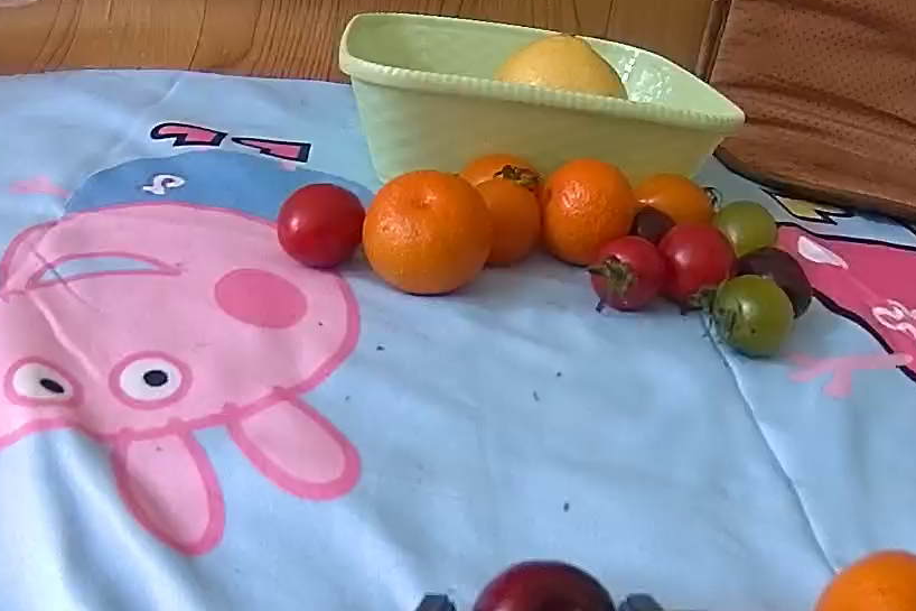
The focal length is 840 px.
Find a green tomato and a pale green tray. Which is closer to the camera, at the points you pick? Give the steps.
Green tomato: at (749, 312), depth ≈ 26.5 cm
Pale green tray: at (431, 103), depth ≈ 29.8 cm
Compare the depths: 26.5 < 29.8
Closer: green tomato
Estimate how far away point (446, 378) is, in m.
0.234
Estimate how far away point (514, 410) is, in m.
0.229
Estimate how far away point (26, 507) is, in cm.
16.2
